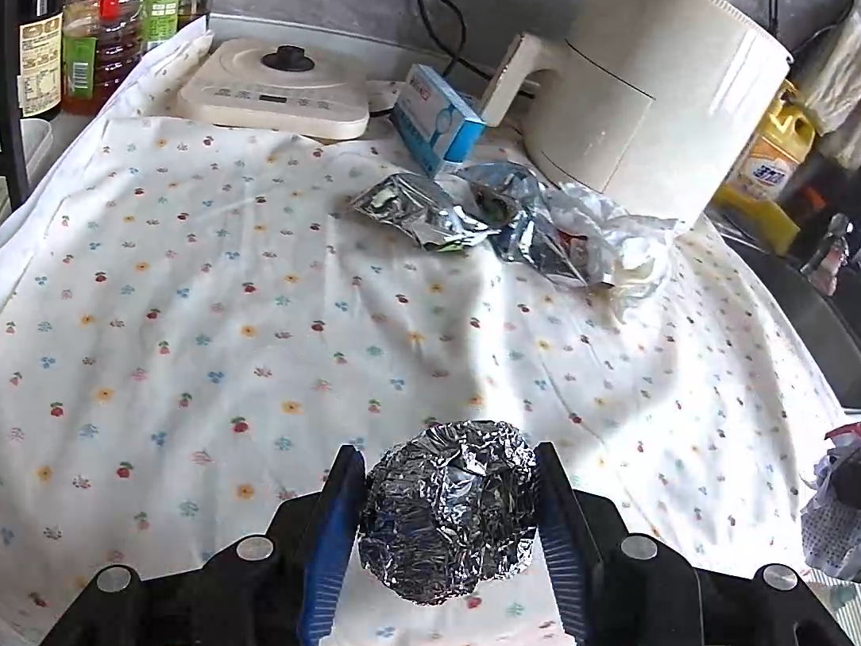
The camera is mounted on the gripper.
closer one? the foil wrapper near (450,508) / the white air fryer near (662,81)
The foil wrapper
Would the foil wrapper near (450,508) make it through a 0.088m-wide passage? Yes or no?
Yes
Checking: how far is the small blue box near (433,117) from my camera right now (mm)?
389mm
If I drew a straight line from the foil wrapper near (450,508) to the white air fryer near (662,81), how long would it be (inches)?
16.2in
